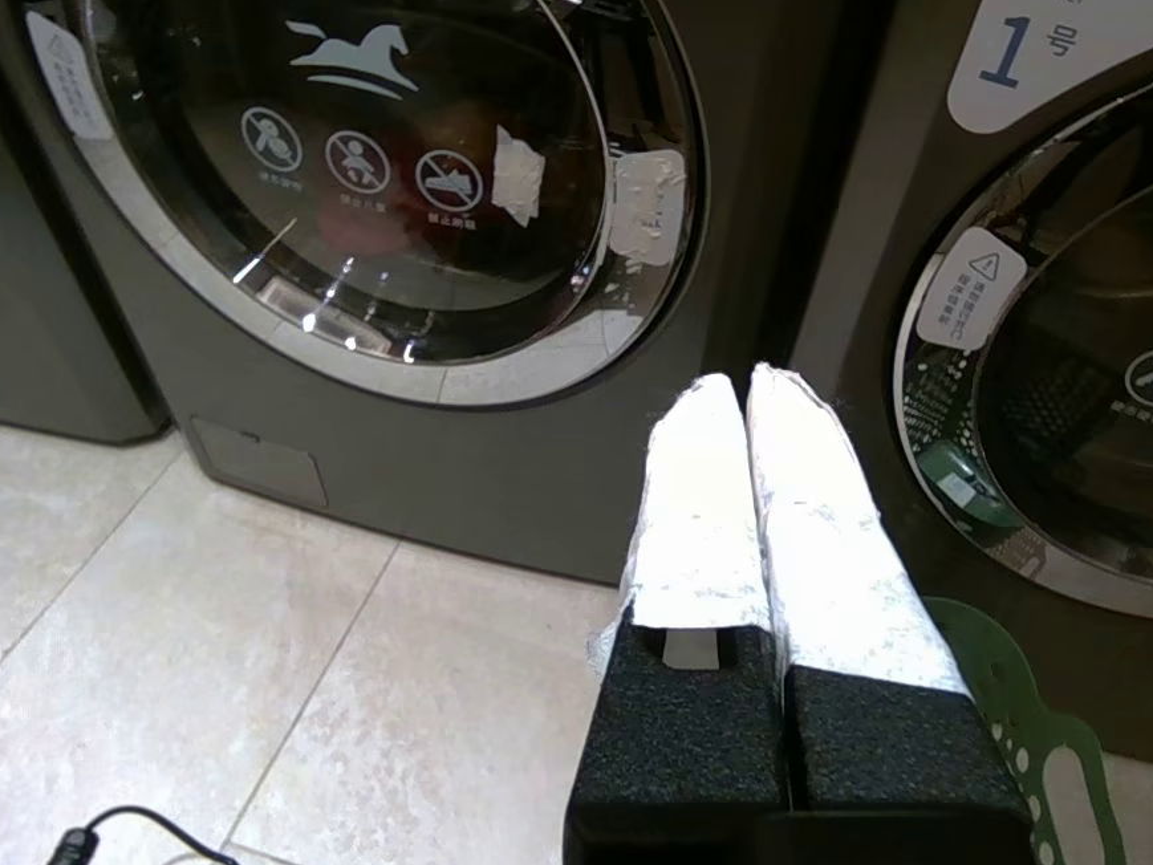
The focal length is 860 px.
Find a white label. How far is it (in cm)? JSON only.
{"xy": [978, 276], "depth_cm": 58.2}
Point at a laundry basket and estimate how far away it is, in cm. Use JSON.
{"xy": [1031, 731], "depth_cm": 70.9}
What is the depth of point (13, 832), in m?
0.837
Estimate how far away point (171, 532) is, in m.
1.071
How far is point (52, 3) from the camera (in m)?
0.629
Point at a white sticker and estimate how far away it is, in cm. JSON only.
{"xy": [59, 48], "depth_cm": 65.0}
